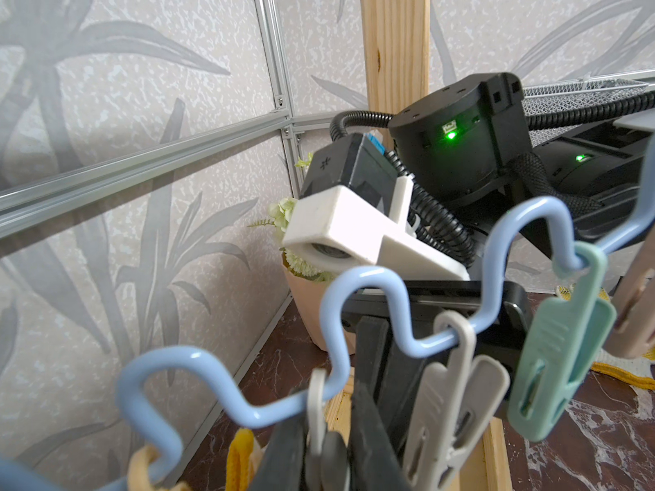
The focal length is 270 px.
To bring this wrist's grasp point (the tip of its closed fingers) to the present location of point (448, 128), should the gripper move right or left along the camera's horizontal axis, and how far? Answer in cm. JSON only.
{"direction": "right", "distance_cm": 6.6}

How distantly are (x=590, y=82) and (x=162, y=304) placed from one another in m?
0.747

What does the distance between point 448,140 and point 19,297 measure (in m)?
0.398

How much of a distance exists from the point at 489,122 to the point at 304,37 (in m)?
0.572

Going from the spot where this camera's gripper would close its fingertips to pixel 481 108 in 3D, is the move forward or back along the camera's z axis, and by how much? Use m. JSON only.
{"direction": "forward", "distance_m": 0.056}

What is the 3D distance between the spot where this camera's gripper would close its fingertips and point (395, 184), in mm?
82

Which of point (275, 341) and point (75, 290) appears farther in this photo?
point (275, 341)

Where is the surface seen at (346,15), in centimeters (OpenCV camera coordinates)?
(3.7, -42.7, 54.3)

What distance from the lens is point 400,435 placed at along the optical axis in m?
0.116

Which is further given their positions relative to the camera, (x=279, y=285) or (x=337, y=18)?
(x=279, y=285)

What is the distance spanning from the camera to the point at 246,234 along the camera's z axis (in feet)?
1.910

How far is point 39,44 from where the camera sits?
0.274 metres

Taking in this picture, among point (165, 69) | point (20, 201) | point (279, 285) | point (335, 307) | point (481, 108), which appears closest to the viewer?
point (335, 307)

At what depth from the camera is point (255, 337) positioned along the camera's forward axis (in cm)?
61.7

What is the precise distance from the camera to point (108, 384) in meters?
0.348

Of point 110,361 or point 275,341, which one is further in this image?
point 275,341

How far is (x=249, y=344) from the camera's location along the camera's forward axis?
1.957ft

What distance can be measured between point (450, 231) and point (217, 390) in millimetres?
112

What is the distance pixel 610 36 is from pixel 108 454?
921 millimetres

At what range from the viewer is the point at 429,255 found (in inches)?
4.75

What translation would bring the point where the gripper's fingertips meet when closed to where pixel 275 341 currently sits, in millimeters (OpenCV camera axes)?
(-111, 141, 491)

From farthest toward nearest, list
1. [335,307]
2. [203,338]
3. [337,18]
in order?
[337,18] > [203,338] > [335,307]

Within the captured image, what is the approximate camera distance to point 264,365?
21.14 inches

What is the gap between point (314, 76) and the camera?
0.613 meters

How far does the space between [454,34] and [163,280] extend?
24.96 inches

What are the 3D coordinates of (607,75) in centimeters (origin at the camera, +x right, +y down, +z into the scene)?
(46.8, -26.6, 45.2)

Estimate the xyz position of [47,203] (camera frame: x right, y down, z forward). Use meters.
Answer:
(-0.259, -0.037, 0.258)
